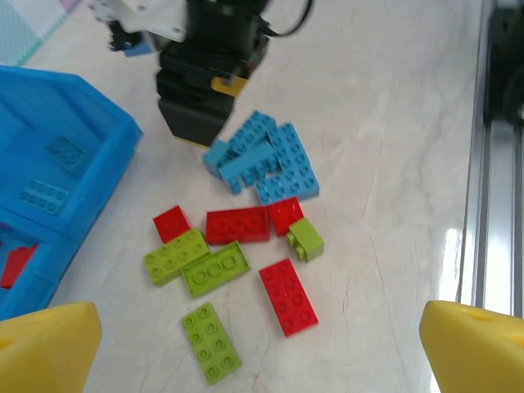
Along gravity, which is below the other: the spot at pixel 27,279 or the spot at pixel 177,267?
the spot at pixel 177,267

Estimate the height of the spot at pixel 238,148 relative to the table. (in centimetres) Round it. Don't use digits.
two centimetres

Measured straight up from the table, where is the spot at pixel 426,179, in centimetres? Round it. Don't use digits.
zero centimetres

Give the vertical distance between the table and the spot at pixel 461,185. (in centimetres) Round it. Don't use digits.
zero centimetres

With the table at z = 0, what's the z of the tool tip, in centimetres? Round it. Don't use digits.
twenty-two centimetres

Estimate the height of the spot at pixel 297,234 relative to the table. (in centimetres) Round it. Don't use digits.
three centimetres

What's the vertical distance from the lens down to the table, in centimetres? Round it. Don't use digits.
thirty-two centimetres

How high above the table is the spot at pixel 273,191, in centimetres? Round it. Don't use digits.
two centimetres

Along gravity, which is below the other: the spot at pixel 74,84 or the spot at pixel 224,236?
the spot at pixel 224,236

